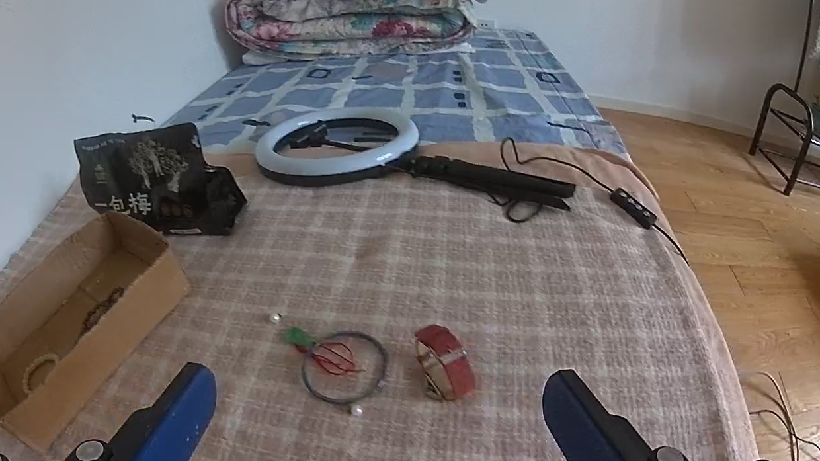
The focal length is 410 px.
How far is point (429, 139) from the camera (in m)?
0.650
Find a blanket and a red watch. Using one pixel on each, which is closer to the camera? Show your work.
Blanket: pixel (439, 252), depth ≈ 42.2 cm
Red watch: pixel (446, 366), depth ≈ 26.5 cm
Depths: 26.5 < 42.2
Closer to the camera: red watch
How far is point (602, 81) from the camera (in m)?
1.416
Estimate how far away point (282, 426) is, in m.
0.289
